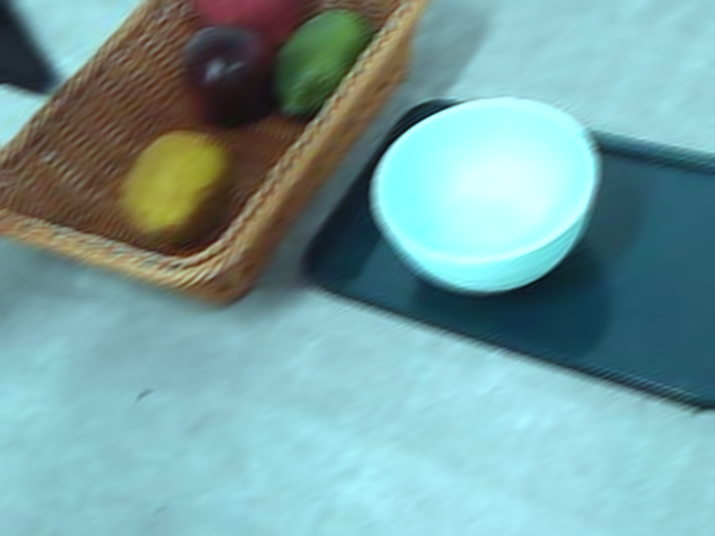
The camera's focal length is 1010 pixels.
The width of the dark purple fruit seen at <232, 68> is 53 millimeters.
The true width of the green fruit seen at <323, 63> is 43 millimeters.
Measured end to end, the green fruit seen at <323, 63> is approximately 75 millimeters.
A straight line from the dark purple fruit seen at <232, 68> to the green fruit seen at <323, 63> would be 58 millimeters long.
